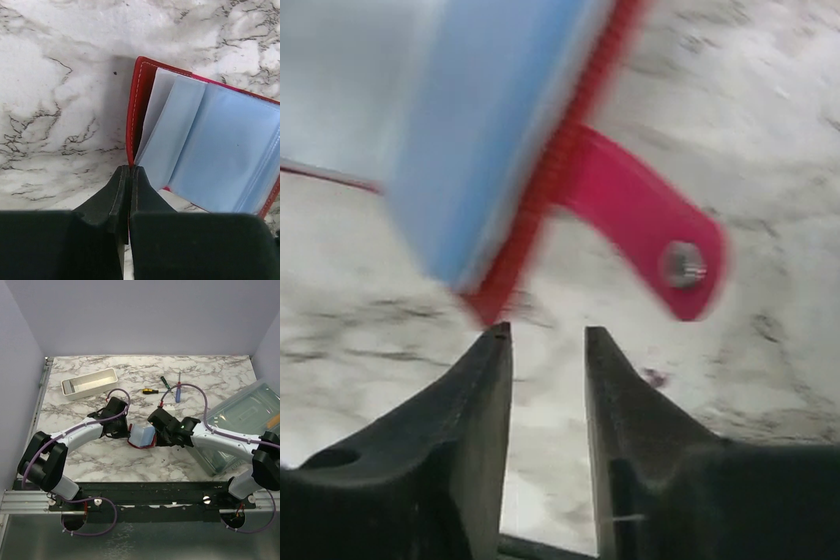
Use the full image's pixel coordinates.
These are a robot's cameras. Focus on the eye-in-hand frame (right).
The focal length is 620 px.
Within 20 millimetres, is the end effector aimed at the pink-red strap at (x=634, y=210)? (yes/no)
No
Ignoring left-right and up-down, how far ahead of the fingers along the gripper's pointing direction is the pink-red strap at (x=634, y=210)?
21 millimetres
